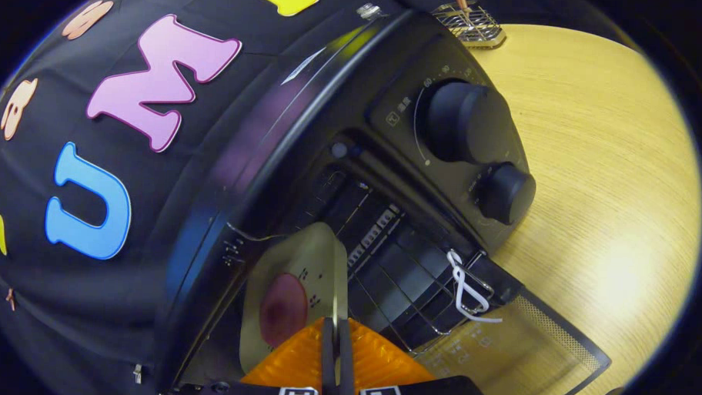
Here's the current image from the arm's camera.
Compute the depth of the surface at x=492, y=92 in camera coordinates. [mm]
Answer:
Approximately 80mm.
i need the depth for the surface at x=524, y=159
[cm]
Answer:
Around 13.1cm.
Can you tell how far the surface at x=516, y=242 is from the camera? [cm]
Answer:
Estimated at 17.7cm.
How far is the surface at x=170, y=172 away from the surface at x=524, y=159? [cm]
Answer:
Just about 66.8cm.
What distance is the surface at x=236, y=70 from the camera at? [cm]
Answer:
I'd estimate 50.1cm.
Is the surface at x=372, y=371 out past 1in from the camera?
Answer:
yes
